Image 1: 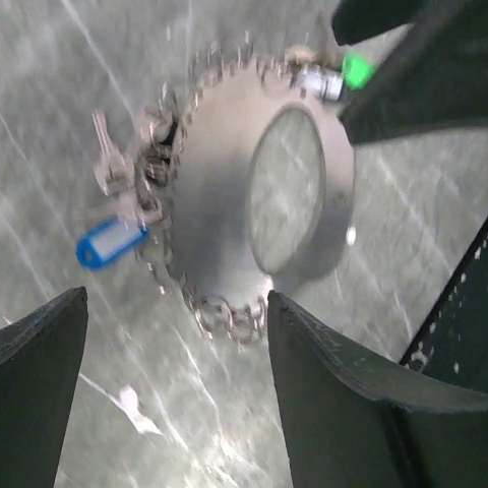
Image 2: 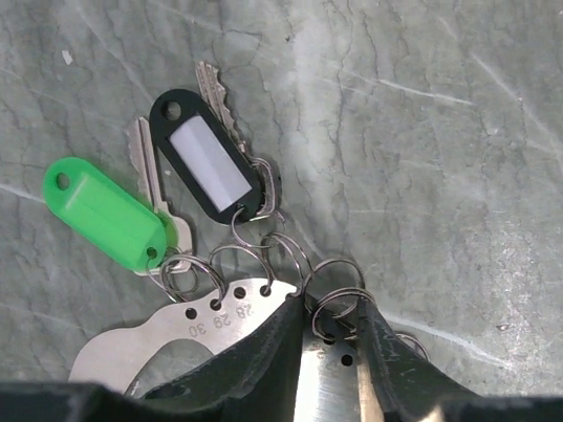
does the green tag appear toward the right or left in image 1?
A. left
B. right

B

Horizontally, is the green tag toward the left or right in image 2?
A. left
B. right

A

